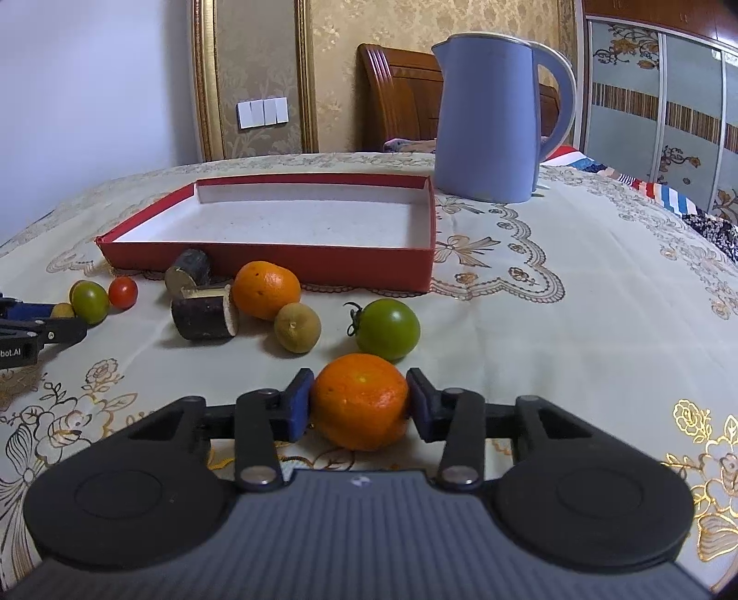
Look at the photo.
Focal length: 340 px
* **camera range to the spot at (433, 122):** 51.6 in
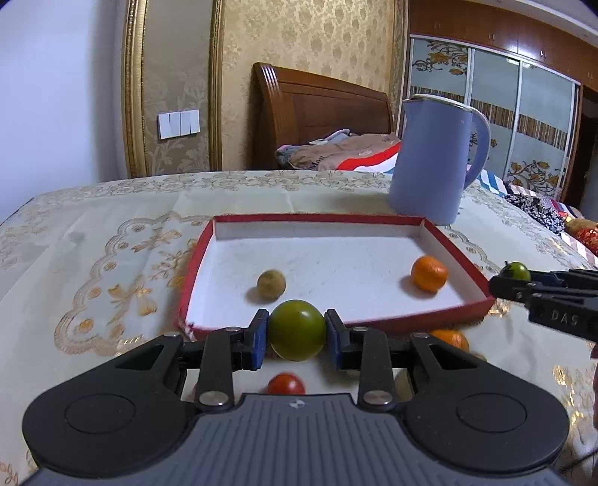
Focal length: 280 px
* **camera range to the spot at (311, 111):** 53.9 in
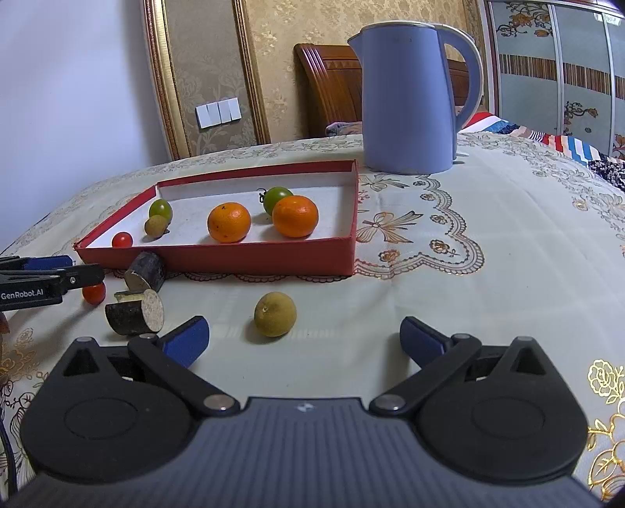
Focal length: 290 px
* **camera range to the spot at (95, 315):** 8.4 in
